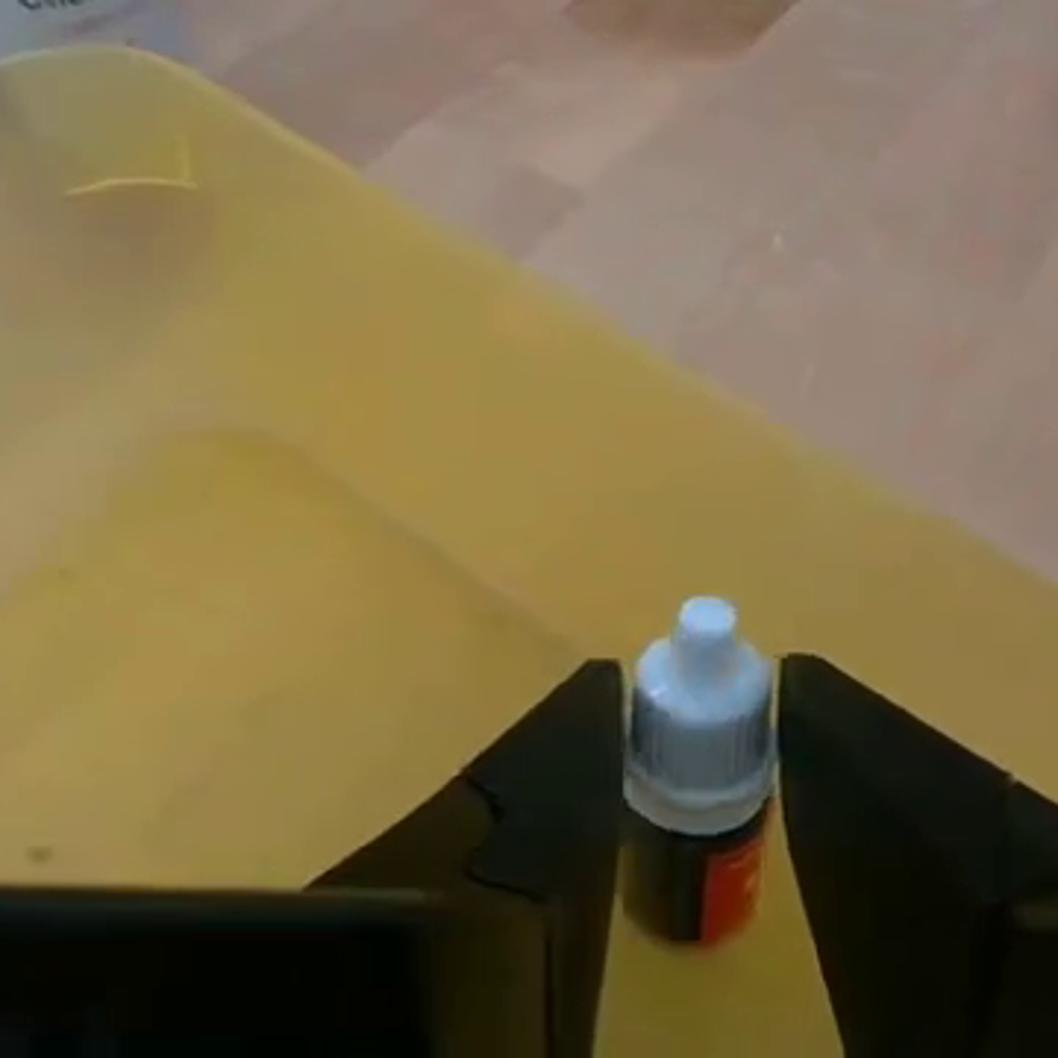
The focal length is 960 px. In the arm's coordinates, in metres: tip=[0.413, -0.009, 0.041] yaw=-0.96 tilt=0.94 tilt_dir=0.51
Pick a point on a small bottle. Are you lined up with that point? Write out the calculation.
Small bottle: at (686, 800)
Spot straight below the gripper: (672, 705)
Offset right in the picture ≈ 0.000 m
Offset up in the picture ≈ -0.014 m
Picture right, in the arm's axes = (cos(yaw), sin(yaw)) = (cos(-0.96), sin(-0.96)) = (0.574, -0.819)
Picture up, in the arm's axes = (-sin(yaw), cos(yaw)) = (0.819, 0.574)
Move = offset right · picture right + offset up · picture up = 0.000 · (0.574, -0.819) + (-0.014) · (0.819, 0.574) = (-0.011, -0.008) m
New position = tip + move = (0.413, -0.009) + (-0.011, -0.008) = (0.402, -0.017) m
Distance to move = √((-0.011)² + (-0.008)²) = 0.014 m
Lined up (within 0.02 m)? 0.014 < 0.02, so yes
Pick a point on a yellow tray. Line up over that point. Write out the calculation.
Yellow tray: at (77, 589)
Spot straight below the gripper: (672, 705)
Offset right in the picture ≈ -0.089 m
Offset up in the picture ≈ 0.035 m
Picture right, in the arm's axes = (cos(yaw), sin(yaw)) = (cos(-0.96), sin(-0.96)) = (0.574, -0.819)
Picture up, in the arm's axes = (-sin(yaw), cos(yaw)) = (0.819, 0.574)
Move = offset right · picture right + offset up · picture up = -0.089 · (0.574, -0.819) + 0.035 · (0.819, 0.574) = (-0.022, 0.093) m
New position = tip + move = (0.413, -0.009) + (-0.022, 0.093) = (0.391, 0.084) m
Distance to move = √((-0.022)² + 0.093²) = 0.096 m
Lined up before the move (within 0.02 m)? 0.096 ≥ 0.02, so no
